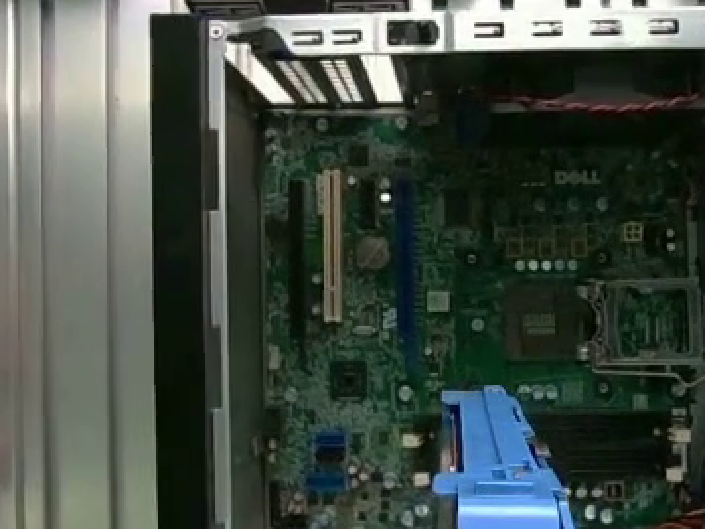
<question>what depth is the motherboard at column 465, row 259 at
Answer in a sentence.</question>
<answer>In this image, the depth of the motherboard at column 465, row 259 is roughly 44 centimeters.</answer>
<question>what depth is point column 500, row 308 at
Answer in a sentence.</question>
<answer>In this image, the depth of point column 500, row 308 is roughly 44 centimeters.</answer>
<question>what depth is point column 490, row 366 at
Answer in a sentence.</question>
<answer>In this image, the depth of point column 490, row 366 is roughly 44 centimeters.</answer>
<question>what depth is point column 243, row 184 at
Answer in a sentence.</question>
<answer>In this image, the depth of point column 243, row 184 is roughly 43 centimeters.</answer>
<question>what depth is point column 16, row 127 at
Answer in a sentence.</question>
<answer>In this image, the depth of point column 16, row 127 is roughly 49 centimeters.</answer>
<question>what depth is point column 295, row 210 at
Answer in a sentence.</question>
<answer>In this image, the depth of point column 295, row 210 is roughly 45 centimeters.</answer>
